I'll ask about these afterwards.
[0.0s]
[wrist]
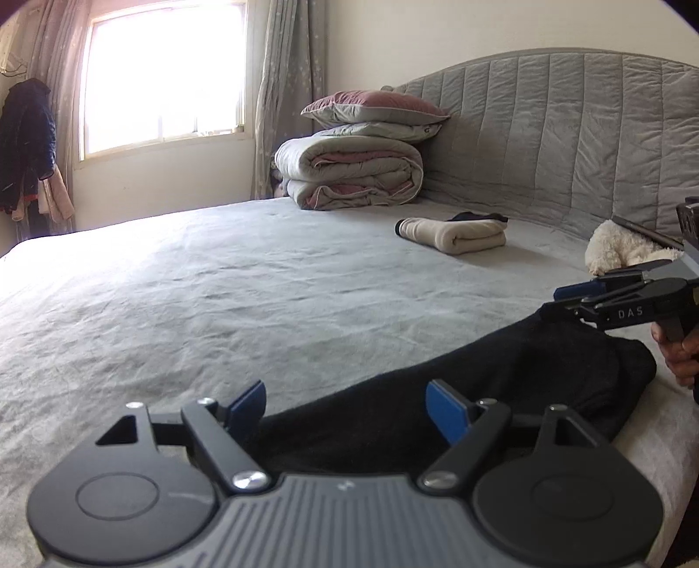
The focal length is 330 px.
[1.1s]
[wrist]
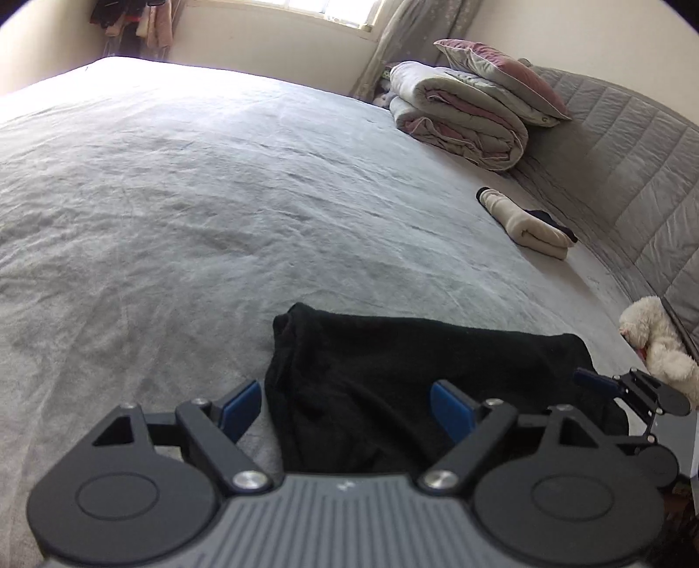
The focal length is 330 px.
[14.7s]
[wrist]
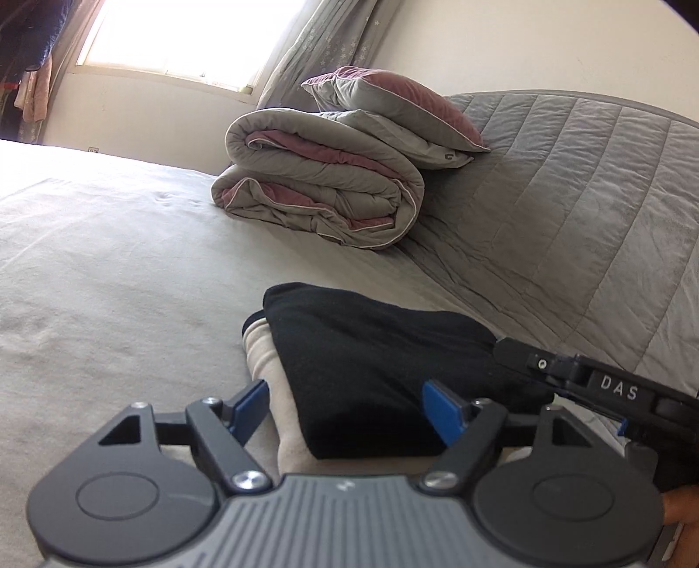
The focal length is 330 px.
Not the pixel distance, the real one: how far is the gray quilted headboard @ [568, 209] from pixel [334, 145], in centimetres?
52.7 centimetres.

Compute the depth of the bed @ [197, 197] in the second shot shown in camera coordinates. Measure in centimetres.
30.5 centimetres.

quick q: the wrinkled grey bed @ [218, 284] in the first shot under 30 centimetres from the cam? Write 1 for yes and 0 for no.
0

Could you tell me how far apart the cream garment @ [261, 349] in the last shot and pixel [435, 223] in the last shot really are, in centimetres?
73.6 centimetres.

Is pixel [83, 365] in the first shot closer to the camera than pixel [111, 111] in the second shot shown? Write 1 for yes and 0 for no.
1

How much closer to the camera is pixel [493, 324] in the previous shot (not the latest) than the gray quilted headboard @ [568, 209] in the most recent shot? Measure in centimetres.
20.7 centimetres.

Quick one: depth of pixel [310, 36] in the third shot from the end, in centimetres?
198.6 centimetres.

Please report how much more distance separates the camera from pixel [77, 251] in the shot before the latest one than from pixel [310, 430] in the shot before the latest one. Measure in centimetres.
2.9 centimetres.

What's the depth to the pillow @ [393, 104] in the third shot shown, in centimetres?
65.7 centimetres.

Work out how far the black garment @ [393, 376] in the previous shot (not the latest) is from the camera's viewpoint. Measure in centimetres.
20.6 centimetres.

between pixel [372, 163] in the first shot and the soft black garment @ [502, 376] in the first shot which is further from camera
Pixel [372, 163] in the first shot.

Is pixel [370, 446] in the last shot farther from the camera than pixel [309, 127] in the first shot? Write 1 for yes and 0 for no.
0

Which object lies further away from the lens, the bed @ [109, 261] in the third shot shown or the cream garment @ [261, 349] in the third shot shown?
The bed.

